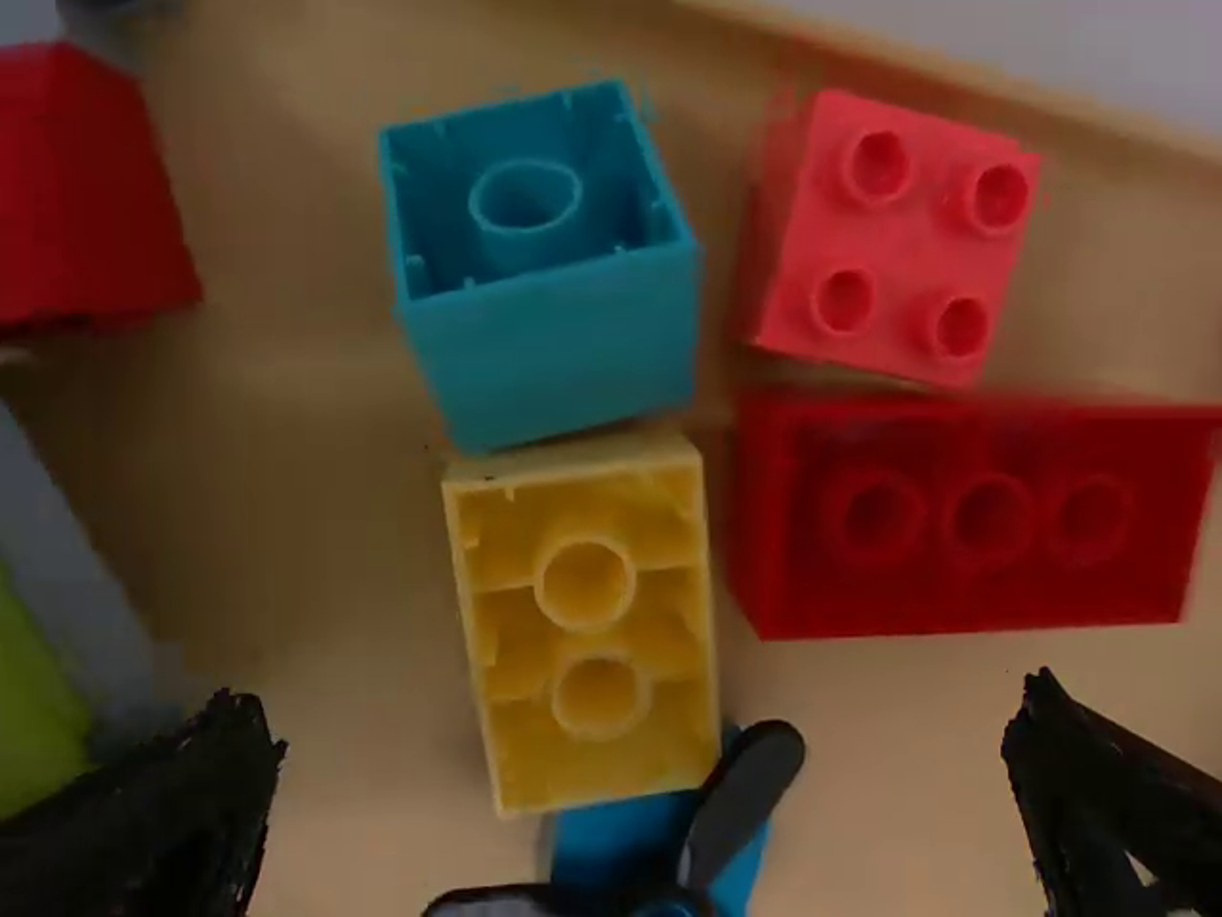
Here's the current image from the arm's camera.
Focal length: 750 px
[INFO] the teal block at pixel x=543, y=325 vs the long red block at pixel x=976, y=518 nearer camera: teal block
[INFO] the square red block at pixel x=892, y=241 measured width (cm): 3.6
